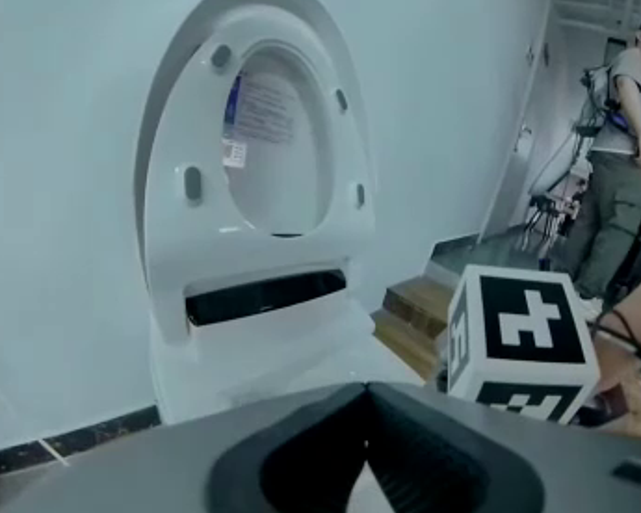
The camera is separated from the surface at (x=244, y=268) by 16.0 inches.
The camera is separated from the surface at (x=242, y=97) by 16.6 inches.
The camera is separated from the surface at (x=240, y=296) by 17.0 inches.
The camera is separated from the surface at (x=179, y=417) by 13.3 inches.
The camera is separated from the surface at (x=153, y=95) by 11.2 inches.
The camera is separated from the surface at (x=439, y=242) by 58.4 inches.
